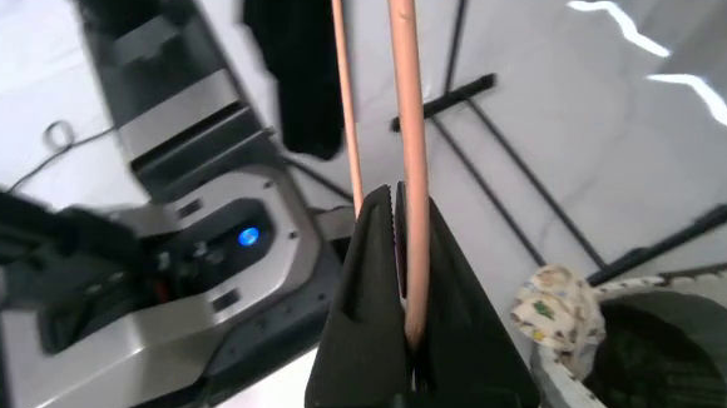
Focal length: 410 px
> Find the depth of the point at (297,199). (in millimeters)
About 403mm.
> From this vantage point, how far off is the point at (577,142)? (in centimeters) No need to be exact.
About 130cm.
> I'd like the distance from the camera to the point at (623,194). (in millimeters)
About 1216mm.
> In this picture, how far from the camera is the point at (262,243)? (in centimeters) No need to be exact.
About 40cm.
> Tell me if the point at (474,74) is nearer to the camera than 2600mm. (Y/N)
Y.
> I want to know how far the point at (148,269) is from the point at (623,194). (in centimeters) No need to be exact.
About 130cm.
